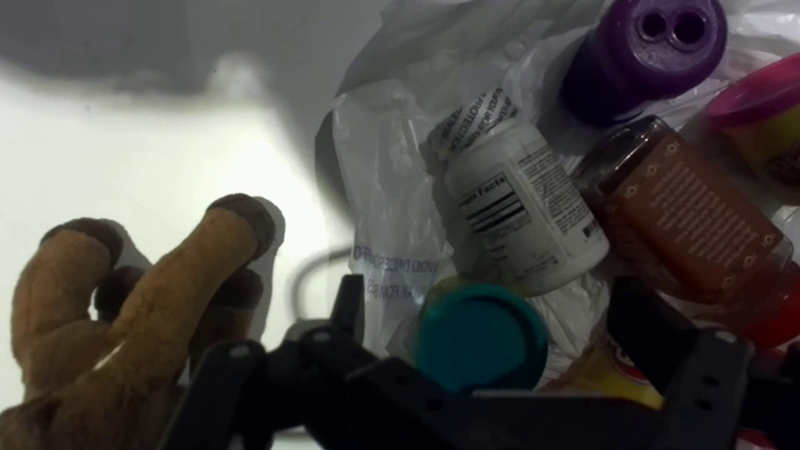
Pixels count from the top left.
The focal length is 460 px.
To set a sponge in the same half of the image as the part of the pink-lidded tub at pixel (759, 119), should the robot put it in the right or left half?
Right.
A cursor meant for the amber bottle at pixel (693, 213) was placed on the white bottle at pixel (530, 213) by mistake. Which direction, as seen in this photo, corrects it: right or left?
Right.
